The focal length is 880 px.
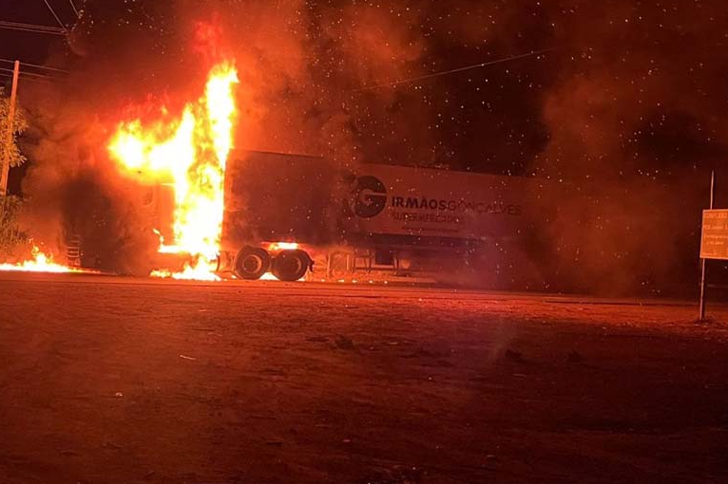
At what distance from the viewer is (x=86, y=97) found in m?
26.1

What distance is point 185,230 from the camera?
24.8 metres

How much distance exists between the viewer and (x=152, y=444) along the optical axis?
21.1ft

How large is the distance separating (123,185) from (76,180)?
2.59 metres

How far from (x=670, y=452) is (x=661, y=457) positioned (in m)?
0.25

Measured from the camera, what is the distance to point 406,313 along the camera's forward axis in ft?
56.0

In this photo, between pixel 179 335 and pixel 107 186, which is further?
pixel 107 186

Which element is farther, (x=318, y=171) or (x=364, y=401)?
(x=318, y=171)

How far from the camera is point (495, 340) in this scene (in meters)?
13.6

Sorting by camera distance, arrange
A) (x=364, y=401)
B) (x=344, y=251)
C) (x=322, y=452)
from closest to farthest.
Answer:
(x=322, y=452), (x=364, y=401), (x=344, y=251)

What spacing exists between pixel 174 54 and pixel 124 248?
5.66m

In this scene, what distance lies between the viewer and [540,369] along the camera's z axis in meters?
11.0

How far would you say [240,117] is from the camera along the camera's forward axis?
2575 cm

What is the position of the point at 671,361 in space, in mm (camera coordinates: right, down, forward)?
(4332, 1682, 12498)

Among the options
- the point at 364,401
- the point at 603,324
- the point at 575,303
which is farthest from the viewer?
the point at 575,303

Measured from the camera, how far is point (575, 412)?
8586mm

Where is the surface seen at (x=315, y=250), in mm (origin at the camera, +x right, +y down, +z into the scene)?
(-1541, 254, 27674)

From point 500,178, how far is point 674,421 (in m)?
23.7

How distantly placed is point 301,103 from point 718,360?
17337mm

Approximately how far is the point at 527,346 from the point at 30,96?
25.4 m

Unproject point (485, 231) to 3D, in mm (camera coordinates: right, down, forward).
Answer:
(4293, -386, 31330)

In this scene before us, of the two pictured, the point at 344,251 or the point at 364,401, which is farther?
the point at 344,251

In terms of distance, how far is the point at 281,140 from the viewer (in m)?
27.8
